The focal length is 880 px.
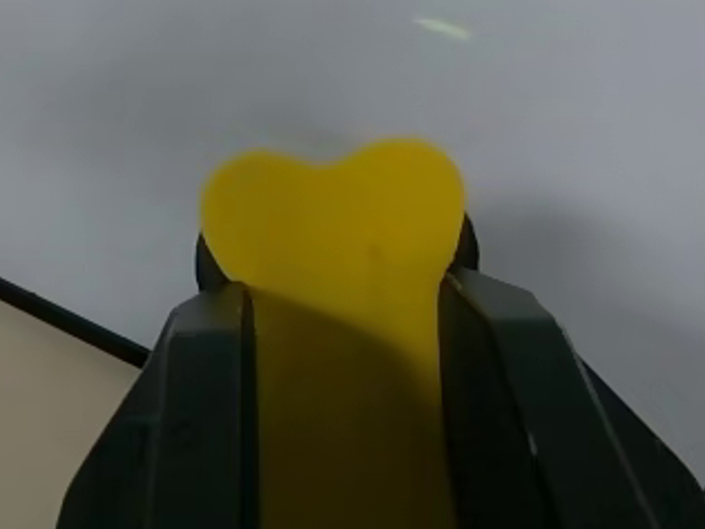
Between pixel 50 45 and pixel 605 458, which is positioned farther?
pixel 50 45

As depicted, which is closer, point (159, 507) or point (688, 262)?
point (159, 507)

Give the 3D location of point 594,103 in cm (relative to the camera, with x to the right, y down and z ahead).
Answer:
(3.9, -2.6, 14.7)

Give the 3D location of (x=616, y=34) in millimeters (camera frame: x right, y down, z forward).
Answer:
(42, -37, 144)

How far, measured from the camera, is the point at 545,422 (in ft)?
0.232

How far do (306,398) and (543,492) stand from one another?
0.114 ft

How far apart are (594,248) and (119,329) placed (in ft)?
0.321

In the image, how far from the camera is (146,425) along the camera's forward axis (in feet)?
0.231

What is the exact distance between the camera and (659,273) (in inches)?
5.73

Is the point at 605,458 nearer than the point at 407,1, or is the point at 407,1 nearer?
the point at 605,458

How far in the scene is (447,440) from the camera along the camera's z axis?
0.311 ft

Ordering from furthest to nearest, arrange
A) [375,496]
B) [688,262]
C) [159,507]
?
[688,262] → [375,496] → [159,507]

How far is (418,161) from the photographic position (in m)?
0.103

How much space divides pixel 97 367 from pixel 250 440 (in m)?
0.125

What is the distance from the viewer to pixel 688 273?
0.144 meters

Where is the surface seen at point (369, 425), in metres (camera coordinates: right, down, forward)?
(0.002, 0.017, 0.096)

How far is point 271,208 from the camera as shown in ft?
0.329

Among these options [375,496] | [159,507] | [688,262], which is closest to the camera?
[159,507]

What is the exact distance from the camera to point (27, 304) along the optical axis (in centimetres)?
19.0

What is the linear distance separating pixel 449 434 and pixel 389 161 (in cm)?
3.1

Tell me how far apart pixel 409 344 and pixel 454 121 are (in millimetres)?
67

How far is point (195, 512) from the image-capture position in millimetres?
64

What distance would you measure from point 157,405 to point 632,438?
38mm
